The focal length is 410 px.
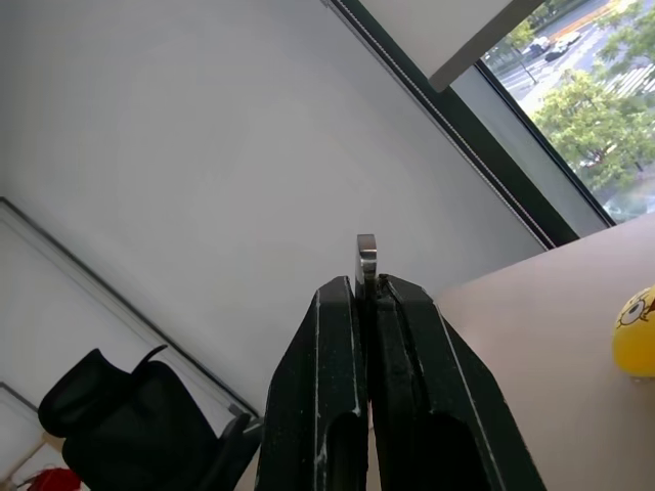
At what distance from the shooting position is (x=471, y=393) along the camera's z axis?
0.199ft

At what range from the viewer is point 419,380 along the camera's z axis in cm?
6.2

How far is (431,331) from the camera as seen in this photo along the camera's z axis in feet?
0.228

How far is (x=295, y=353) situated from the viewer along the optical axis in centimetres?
7.0

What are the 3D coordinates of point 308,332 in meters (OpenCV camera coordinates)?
(-0.002, 0.015, 0.073)

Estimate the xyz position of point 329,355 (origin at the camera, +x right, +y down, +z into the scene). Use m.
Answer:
(0.001, 0.017, 0.065)

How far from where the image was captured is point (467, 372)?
0.208 feet

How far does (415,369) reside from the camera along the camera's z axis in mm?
65

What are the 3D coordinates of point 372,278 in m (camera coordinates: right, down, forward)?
(0.010, 0.006, 0.081)

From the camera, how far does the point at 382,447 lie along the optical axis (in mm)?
66

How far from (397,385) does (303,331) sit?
20mm

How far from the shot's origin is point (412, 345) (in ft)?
0.220

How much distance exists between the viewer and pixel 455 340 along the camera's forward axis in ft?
0.228
